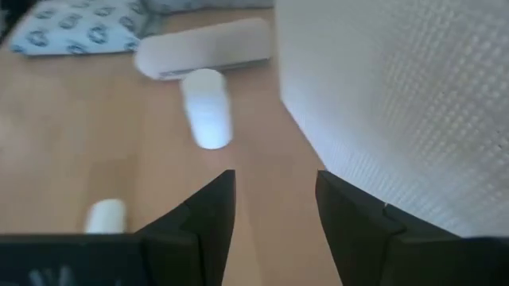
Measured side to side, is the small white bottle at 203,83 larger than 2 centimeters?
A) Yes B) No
A) Yes
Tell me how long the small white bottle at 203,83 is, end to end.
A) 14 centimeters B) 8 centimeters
B) 8 centimeters
